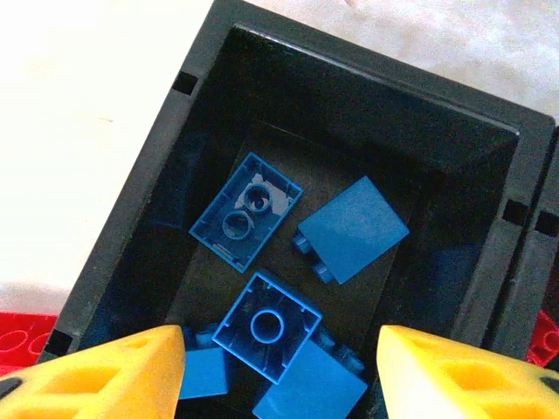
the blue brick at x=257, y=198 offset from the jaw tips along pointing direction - 8.6 centimeters
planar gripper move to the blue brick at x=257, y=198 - 1.1 centimeters left; 0.5 centimeters up
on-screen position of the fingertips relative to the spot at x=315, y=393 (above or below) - above
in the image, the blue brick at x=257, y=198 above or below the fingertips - above
